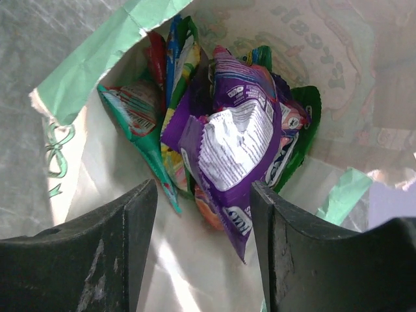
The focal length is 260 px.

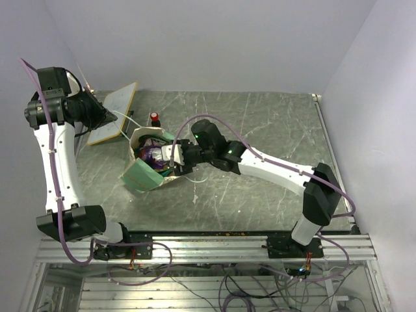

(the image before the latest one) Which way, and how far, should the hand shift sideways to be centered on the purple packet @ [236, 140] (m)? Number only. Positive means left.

-0.020

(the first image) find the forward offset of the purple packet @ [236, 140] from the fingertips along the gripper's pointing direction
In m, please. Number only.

0.040

